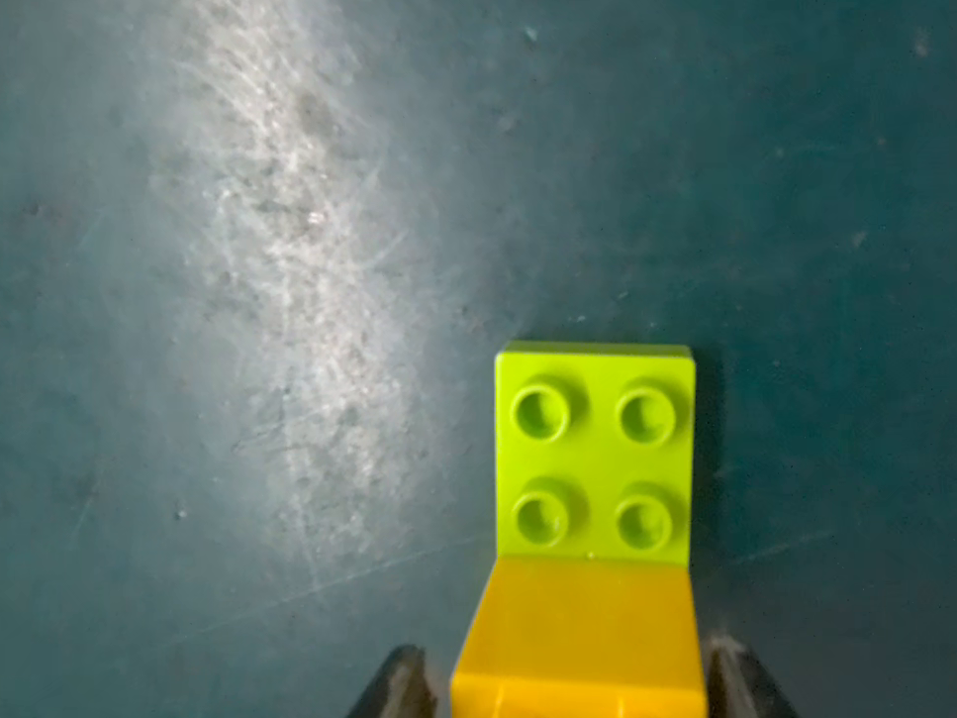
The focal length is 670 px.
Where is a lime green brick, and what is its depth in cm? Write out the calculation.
Location: (593, 403)
Opposite edges: (588, 557), (596, 345)
Size in pixels = √((596 - 588)² + (557 - 345)²) = 212 px
Physical size ≈ 3.2 cm
Distance from the camera = focal length · physical size / size in pixels = 670 · 3.2 / 212 = 10.1 cm
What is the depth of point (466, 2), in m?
0.111
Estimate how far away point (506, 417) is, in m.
0.106
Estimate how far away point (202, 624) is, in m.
0.129
